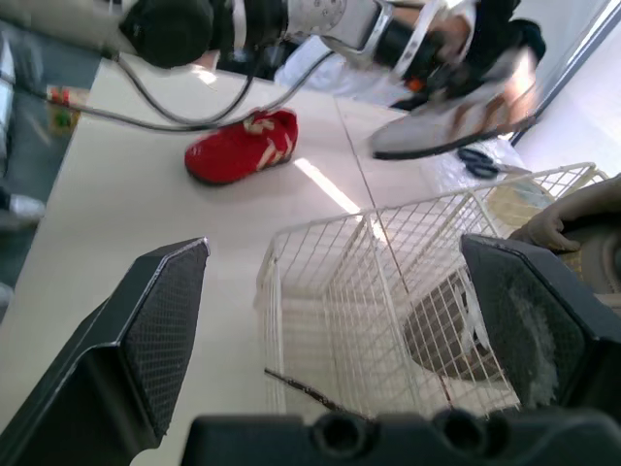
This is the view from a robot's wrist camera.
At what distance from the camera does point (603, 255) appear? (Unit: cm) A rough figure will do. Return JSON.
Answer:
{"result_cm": 19}
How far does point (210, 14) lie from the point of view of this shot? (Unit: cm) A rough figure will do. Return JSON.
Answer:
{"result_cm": 29}
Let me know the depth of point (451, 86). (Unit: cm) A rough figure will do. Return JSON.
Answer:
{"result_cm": 36}
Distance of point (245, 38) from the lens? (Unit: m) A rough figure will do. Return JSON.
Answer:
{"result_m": 0.32}
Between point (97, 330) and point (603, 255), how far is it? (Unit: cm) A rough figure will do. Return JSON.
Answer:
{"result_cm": 22}
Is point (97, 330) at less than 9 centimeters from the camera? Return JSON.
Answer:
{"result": true}
